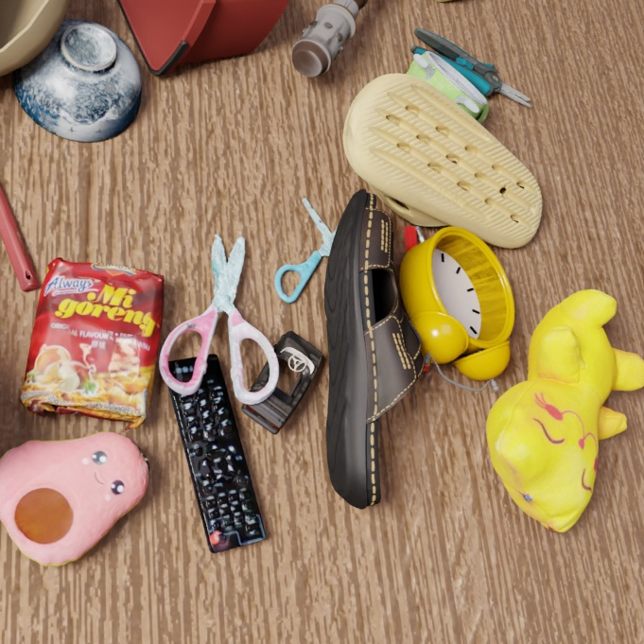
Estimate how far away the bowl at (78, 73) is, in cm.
74.7
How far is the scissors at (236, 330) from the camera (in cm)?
71.1
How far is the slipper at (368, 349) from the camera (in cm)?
70.5
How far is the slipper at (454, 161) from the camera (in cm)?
81.4
